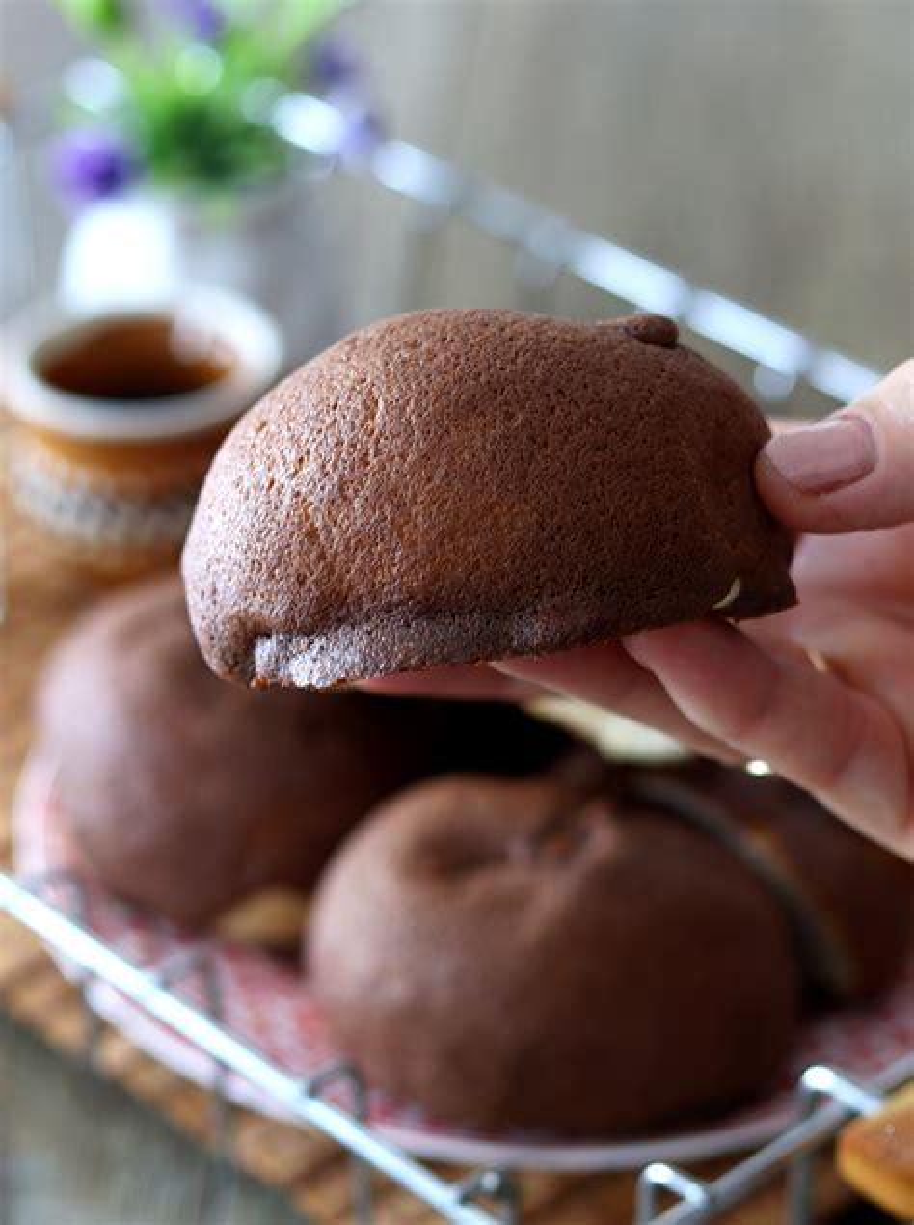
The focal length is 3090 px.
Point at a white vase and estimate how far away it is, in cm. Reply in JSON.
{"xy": [211, 255], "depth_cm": 88.6}
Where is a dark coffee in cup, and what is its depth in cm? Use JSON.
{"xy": [134, 357], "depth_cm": 86.0}
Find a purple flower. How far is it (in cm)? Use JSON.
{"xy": [91, 164], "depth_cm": 86.8}
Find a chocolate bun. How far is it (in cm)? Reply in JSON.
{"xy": [479, 502], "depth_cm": 53.9}
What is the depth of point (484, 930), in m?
0.688
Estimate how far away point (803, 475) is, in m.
0.558
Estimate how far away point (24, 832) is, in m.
0.772
